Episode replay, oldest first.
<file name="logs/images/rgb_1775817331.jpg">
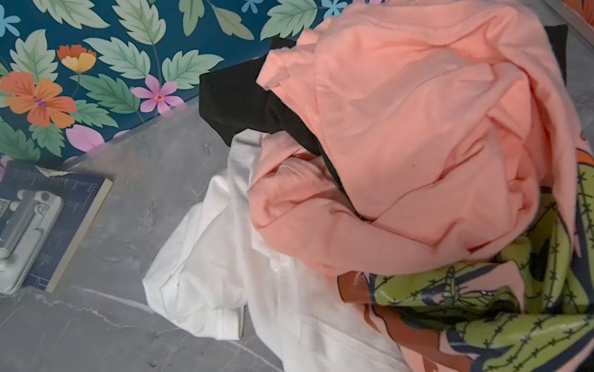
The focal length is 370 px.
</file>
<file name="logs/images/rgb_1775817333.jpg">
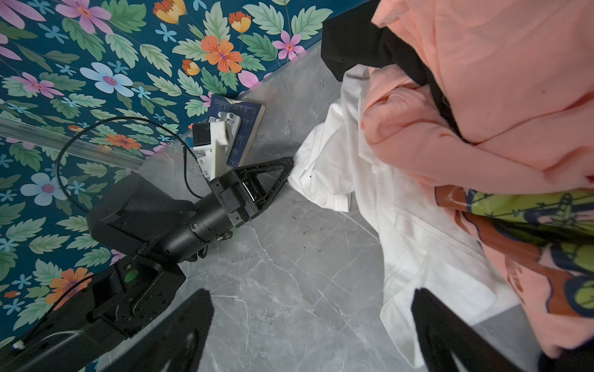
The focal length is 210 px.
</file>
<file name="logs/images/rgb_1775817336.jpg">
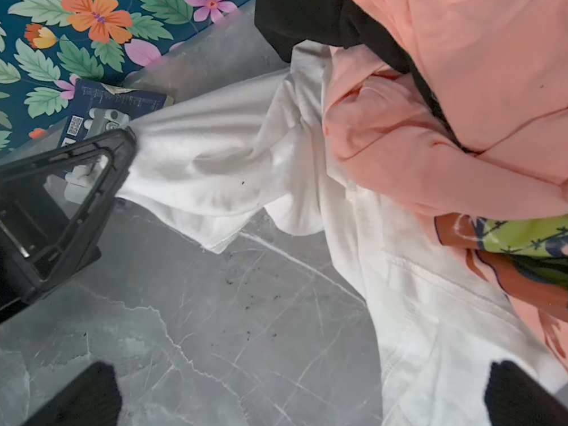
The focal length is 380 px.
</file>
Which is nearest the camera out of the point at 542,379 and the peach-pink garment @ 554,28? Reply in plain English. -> Comparing the point at 542,379 with the peach-pink garment @ 554,28, the nearer to the camera is the peach-pink garment @ 554,28.
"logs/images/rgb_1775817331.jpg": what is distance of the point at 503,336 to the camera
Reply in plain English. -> Looking through the camera, the point at 503,336 is about 16.9 centimetres away.
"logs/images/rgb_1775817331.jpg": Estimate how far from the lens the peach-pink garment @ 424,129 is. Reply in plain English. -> Along the camera's viewing axis, the peach-pink garment @ 424,129 is 20.9 centimetres out.
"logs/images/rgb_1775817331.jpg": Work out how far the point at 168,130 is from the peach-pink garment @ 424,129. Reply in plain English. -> Between the point at 168,130 and the peach-pink garment @ 424,129, the distance is 35.2 centimetres.
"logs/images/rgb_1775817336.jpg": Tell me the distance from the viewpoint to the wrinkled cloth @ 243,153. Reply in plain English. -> As far as I can tell, the wrinkled cloth @ 243,153 is 26.1 centimetres from the camera.
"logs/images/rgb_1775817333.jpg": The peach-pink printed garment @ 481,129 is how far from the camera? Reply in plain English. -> As far as I can tell, the peach-pink printed garment @ 481,129 is 14.3 centimetres from the camera.
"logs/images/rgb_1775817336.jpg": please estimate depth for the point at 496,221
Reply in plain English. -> Along the camera's viewing axis, the point at 496,221 is 18.7 centimetres out.
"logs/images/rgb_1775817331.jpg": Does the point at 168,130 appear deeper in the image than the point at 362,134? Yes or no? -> yes
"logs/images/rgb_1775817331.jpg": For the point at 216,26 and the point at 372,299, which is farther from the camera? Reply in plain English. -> Depth comparison of the point at 216,26 and the point at 372,299: the farther is the point at 216,26.
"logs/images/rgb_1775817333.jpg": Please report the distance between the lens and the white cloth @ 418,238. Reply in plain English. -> The distance between the camera and the white cloth @ 418,238 comes out to 18.9 centimetres.
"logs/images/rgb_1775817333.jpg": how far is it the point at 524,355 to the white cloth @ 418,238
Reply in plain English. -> The estimated distance from the white cloth @ 418,238 to the point at 524,355 is 10.7 centimetres.
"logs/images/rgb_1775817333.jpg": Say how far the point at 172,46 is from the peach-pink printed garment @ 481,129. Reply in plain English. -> The direct distance between the point at 172,46 and the peach-pink printed garment @ 481,129 works out to 51.1 centimetres.
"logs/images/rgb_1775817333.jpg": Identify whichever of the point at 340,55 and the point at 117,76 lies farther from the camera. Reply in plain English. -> For the point at 340,55 versus the point at 117,76, the deeper object is the point at 117,76.
